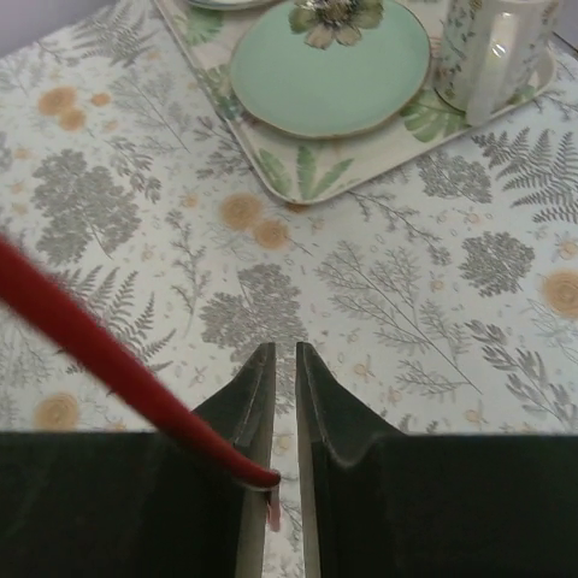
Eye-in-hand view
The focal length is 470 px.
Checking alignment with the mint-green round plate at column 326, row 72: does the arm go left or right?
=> right
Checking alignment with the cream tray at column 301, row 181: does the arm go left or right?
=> right
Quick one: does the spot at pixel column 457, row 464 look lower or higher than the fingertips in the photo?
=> lower
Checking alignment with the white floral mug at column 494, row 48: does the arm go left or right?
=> right
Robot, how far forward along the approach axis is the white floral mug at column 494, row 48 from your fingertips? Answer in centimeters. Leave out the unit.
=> 28.6
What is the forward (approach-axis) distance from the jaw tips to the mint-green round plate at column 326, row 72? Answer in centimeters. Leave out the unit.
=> 39.9
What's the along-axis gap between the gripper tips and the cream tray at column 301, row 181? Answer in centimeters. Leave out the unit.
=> 28.6
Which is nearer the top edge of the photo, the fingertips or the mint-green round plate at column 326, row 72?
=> the mint-green round plate at column 326, row 72
